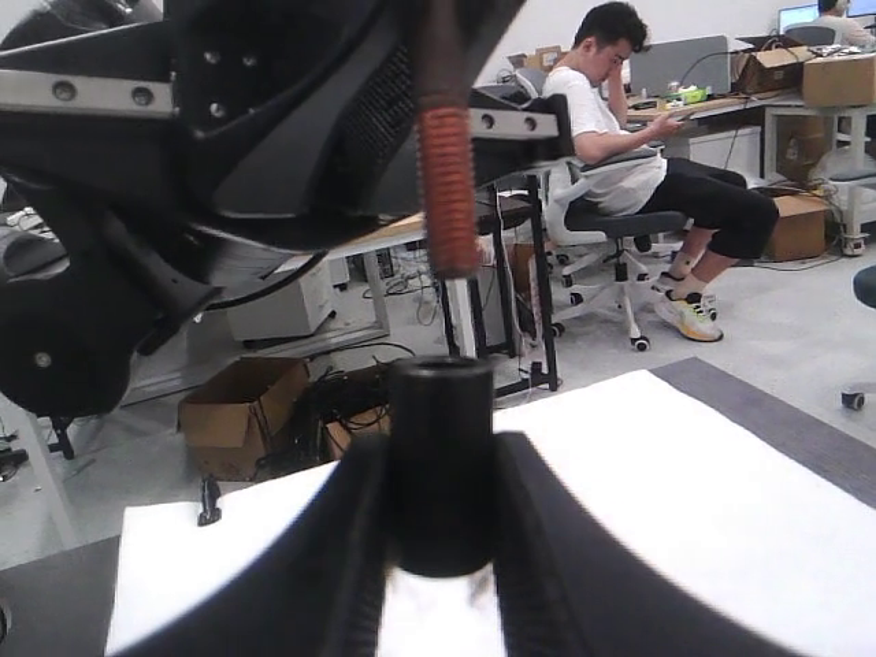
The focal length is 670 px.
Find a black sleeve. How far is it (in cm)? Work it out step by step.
Position in the image: (441, 411)
Endpoints: (441, 356), (441, 578)
Size in the image = 578 - 356 = 222 px
Actual size ~ 3.5 cm
Distance = focal length * actual size / size in the image = 670 * 3.5 / 222 = 10.6 cm
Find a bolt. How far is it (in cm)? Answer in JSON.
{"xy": [448, 178], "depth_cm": 11.1}
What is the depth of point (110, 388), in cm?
24.7
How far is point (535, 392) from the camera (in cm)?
240.4
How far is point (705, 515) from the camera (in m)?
0.568
